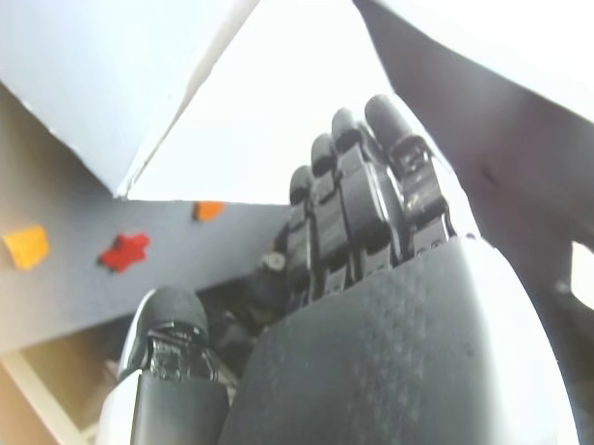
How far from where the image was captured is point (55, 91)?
0.177 meters

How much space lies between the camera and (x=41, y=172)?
0.300 meters

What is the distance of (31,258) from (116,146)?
0.824ft

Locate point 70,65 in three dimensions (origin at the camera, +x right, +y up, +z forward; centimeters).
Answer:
(-11.5, 8.0, 17.1)

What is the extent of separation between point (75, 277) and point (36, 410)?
0.345 meters

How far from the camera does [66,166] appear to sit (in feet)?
1.028

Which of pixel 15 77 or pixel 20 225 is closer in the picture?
pixel 15 77

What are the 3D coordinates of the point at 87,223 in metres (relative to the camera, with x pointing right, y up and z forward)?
(-0.236, -0.002, 0.375)

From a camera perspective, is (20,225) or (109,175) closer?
(109,175)

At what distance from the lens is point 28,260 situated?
0.322 m

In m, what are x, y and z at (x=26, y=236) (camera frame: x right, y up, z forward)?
(-0.259, -0.014, 0.318)

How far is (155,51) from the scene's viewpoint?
14.6 centimetres

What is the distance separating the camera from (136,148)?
15.4 cm

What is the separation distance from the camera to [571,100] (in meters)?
0.334

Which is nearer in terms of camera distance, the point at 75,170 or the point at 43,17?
the point at 43,17

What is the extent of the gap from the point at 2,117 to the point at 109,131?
16.0cm

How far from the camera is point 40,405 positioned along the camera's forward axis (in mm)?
569

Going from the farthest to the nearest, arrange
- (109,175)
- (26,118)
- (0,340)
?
(0,340) → (26,118) → (109,175)

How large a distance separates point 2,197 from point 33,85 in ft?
0.519

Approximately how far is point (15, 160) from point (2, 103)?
0.051 meters

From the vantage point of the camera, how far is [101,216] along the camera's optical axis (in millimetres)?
384

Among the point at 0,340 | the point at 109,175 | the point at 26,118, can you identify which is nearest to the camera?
the point at 109,175

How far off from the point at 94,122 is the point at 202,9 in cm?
7.8
